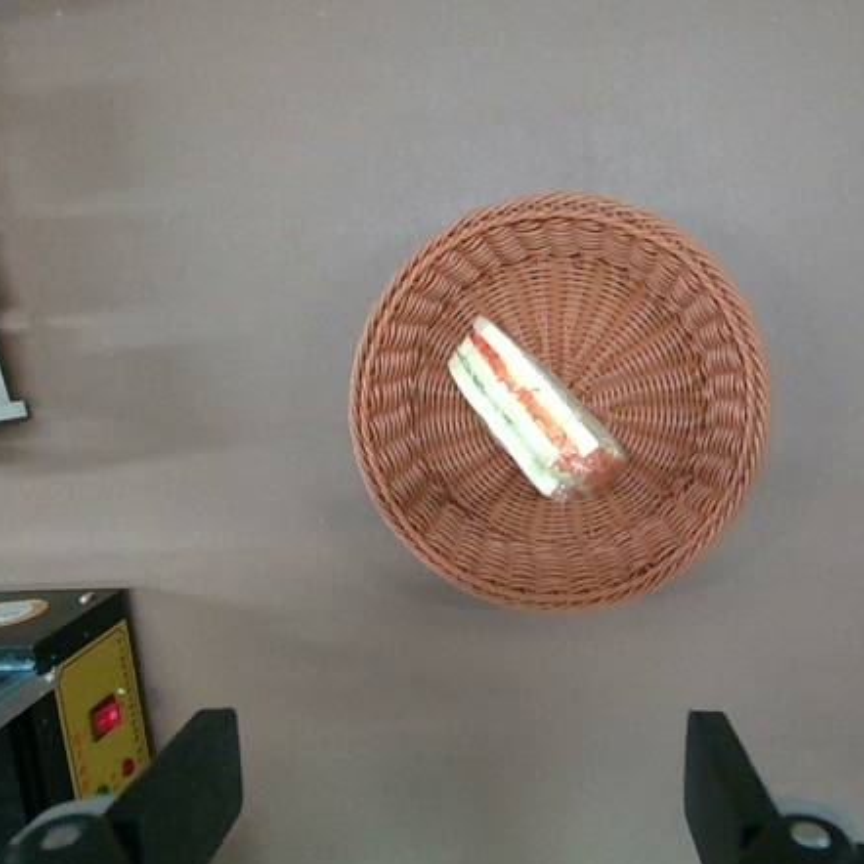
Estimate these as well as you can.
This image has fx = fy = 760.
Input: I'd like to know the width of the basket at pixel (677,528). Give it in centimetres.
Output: 29.2 cm
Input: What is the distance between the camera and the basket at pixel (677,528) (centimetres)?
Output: 56.5 cm
